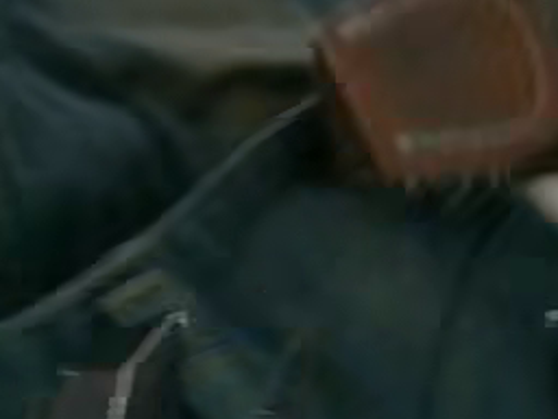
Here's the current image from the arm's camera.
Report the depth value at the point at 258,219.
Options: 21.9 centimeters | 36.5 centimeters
21.9 centimeters
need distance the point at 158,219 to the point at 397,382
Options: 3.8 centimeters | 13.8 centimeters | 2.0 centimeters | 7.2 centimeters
7.2 centimeters
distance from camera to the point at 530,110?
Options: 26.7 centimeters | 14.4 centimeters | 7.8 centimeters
14.4 centimeters
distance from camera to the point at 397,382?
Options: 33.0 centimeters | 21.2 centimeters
21.2 centimeters
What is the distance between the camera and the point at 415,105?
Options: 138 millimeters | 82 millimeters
138 millimeters
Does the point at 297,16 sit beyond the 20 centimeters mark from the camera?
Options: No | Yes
Yes
